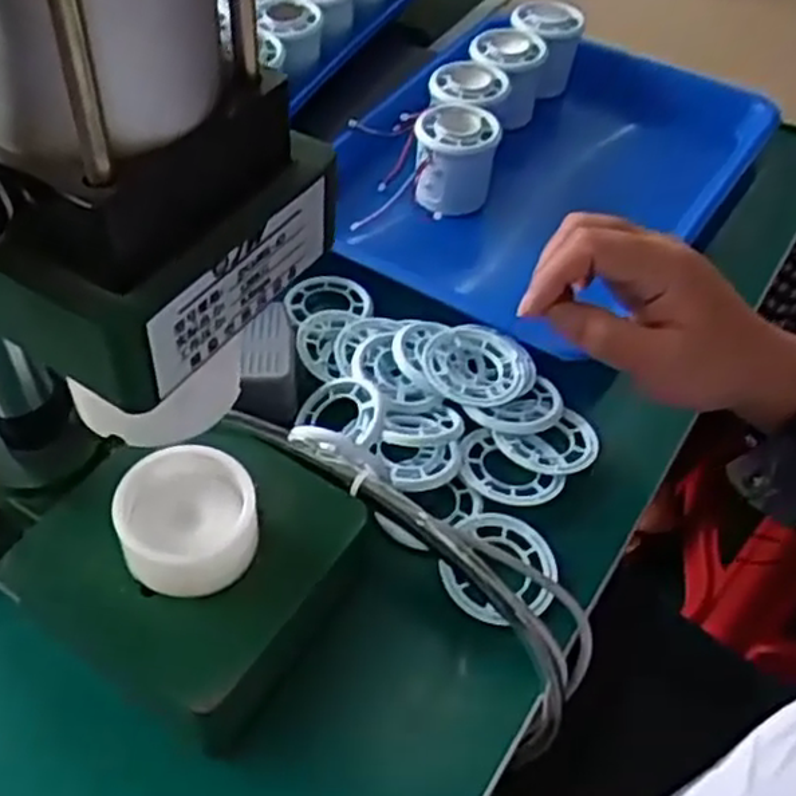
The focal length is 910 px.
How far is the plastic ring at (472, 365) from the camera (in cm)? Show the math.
Opposite edges: (421, 364), (534, 364)
True span ≈ 6.3 cm
Span in pixels = 534 − 421 = 113 px
Distance from the camera = focal length × true span ÷ span in pixels = 910 × 6.3 ÷ 113 = 50.7 cm
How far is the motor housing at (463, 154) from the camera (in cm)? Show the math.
Opposite edges: (458, 103), (458, 217)
True span ≈ 7.6 cm
Span in pixels = 217 − 103 = 114 px
Distance from the camera = focal length × true span ÷ span in pixels = 910 × 7.6 ÷ 114 = 60.7 cm
